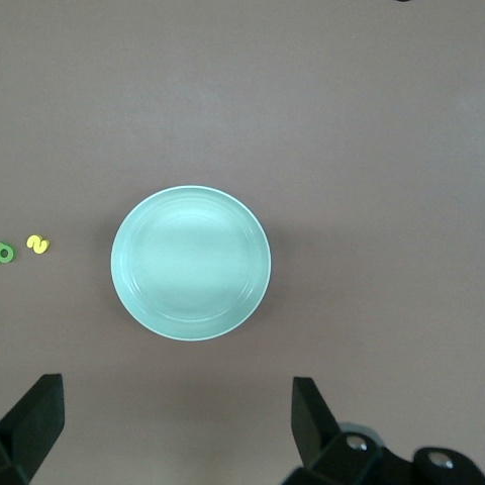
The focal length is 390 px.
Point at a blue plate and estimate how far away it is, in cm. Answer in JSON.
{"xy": [190, 257], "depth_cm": 50.5}
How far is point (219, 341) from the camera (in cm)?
53.2
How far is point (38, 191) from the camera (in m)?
0.492
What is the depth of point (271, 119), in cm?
47.8
